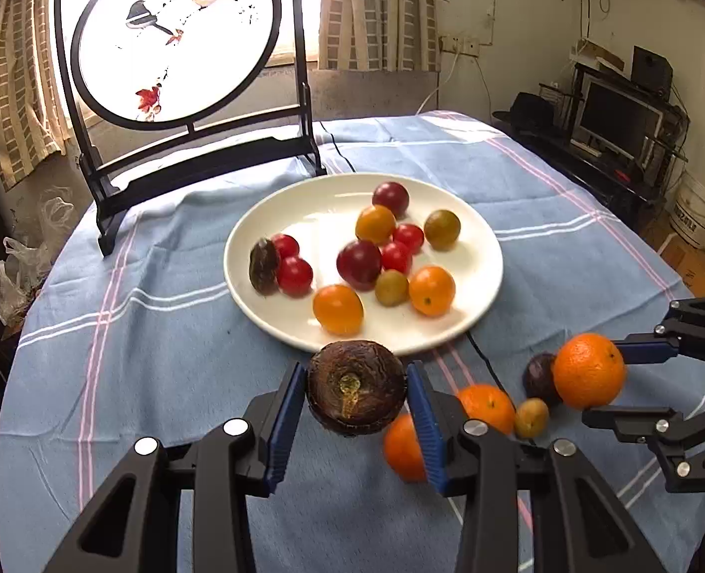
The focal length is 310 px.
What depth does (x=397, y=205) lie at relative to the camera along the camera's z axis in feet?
1.049

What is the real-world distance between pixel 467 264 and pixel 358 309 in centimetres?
12.7

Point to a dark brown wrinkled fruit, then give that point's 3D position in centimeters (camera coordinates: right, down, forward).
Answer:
(355, 388), at (0.1, 3.8, 11.2)

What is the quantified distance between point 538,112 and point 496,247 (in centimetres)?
113.4

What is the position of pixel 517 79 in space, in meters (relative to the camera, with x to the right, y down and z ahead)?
(0.763, -0.971, 1.028)

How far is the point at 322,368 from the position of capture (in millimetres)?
117

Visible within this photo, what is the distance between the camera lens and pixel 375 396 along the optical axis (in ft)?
0.363

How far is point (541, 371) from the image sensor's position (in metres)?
0.183

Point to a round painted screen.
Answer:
[174, 40]

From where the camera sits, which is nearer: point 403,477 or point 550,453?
point 550,453

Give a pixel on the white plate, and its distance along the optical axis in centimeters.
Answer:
(484, 271), 25.7 centimeters

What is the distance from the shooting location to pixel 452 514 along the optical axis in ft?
0.451

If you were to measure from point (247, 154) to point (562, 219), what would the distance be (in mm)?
468

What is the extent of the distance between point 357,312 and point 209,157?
0.345 m

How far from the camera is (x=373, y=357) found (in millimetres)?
119

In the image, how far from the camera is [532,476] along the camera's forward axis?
5.9 centimetres

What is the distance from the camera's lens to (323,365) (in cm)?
11.8

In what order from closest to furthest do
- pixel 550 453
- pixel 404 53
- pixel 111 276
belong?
pixel 550 453 < pixel 111 276 < pixel 404 53

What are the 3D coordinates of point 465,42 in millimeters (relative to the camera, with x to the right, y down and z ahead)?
(462, -1015, 903)

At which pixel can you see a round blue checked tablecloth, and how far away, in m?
[159, 365], 0.212 m

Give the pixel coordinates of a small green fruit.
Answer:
(530,417)

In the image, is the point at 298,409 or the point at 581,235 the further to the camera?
the point at 581,235
